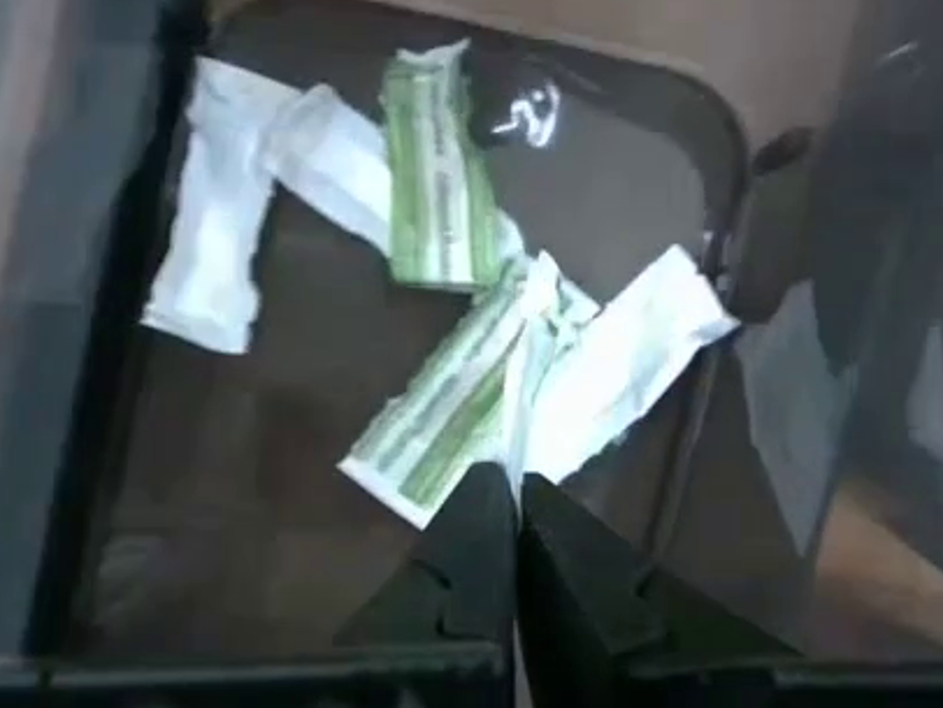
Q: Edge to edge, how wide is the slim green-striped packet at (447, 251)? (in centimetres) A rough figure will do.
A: Maybe 2 cm.
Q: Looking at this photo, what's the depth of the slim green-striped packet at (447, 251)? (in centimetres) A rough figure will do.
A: Maybe 16 cm.
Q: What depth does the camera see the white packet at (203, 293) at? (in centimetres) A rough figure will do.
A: 16 cm from the camera.
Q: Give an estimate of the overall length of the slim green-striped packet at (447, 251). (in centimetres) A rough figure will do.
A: I'd say 5 cm.
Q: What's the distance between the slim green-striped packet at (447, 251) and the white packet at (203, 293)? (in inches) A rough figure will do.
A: Roughly 2 in in a straight line.
